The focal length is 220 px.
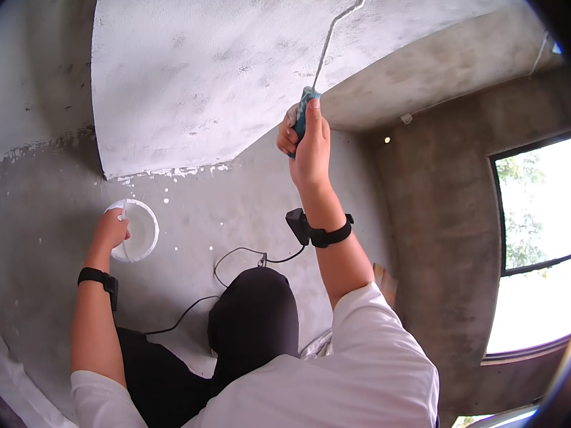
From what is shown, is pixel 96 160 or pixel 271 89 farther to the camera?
pixel 96 160

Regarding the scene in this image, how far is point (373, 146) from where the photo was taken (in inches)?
66.91

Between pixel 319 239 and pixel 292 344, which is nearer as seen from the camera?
pixel 319 239

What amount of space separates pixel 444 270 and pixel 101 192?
6.702ft

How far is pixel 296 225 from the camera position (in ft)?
1.269

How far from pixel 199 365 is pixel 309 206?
0.703 meters

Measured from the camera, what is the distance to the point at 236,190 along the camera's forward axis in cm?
88.0

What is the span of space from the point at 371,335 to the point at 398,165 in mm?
1636

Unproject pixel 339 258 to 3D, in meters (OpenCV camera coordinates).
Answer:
(0.094, 0.076, 0.363)

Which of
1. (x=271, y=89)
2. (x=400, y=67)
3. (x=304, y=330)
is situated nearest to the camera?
(x=271, y=89)

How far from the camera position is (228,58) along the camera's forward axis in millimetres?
276

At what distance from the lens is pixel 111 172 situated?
501 mm

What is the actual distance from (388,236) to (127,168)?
1.793m

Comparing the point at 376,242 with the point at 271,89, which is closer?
the point at 271,89

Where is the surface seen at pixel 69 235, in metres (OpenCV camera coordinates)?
(-0.683, 0.071, 0.439)

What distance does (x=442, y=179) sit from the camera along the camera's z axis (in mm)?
1273

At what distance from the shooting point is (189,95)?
1.109 feet

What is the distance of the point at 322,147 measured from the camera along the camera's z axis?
281 mm

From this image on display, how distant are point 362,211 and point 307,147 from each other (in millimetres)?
1260

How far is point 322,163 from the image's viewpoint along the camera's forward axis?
0.976 ft

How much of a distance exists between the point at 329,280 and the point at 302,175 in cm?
21.1

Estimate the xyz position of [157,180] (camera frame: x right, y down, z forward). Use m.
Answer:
(-0.447, -0.120, 0.670)

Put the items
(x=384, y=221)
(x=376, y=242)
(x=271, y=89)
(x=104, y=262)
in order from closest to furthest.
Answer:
(x=104, y=262), (x=271, y=89), (x=376, y=242), (x=384, y=221)
